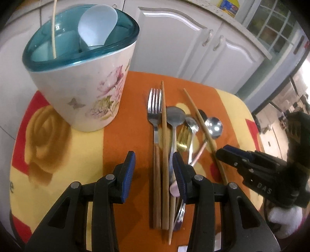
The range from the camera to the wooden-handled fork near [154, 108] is 7 in.
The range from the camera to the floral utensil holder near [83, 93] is 3 in.
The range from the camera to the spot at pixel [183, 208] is 5 in.
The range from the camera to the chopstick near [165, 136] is 7 in.
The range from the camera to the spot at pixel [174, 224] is 4 in.
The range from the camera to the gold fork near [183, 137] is 7 in.
